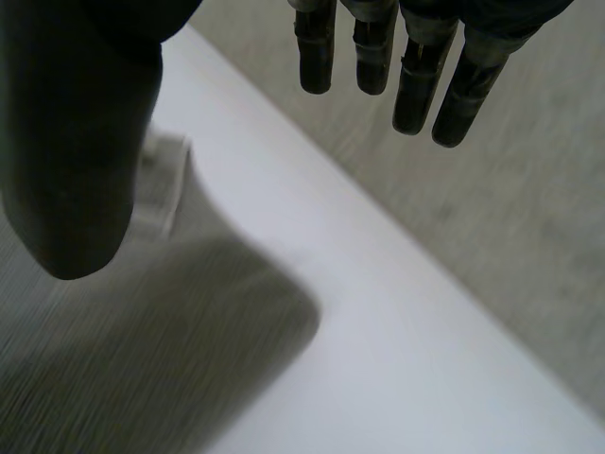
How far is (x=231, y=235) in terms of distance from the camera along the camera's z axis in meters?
0.379

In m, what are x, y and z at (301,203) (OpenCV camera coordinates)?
(0.003, -0.027, 0.507)

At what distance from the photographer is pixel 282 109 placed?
71.7cm

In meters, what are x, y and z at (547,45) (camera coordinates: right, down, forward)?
(0.339, -0.243, 0.503)

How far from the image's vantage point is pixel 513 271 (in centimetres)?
56.9

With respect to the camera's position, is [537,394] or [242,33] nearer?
[537,394]

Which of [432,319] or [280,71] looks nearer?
[432,319]

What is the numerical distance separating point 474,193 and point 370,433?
42.3 cm

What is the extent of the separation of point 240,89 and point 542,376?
696 mm

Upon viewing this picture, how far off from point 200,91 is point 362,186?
31.7 cm

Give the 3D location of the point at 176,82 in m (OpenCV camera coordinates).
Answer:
(-0.192, -0.221, 0.580)

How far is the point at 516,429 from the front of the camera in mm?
403

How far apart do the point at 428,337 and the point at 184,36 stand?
0.698 metres

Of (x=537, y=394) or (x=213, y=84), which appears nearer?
(x=537, y=394)

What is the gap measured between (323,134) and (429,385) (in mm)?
463

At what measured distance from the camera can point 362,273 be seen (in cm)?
45.0

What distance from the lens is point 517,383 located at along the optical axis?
0.491 meters

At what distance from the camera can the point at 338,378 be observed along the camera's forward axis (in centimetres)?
30.6

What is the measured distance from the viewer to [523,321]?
0.574 meters

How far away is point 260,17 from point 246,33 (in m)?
0.042

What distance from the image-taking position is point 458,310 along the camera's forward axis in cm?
53.9
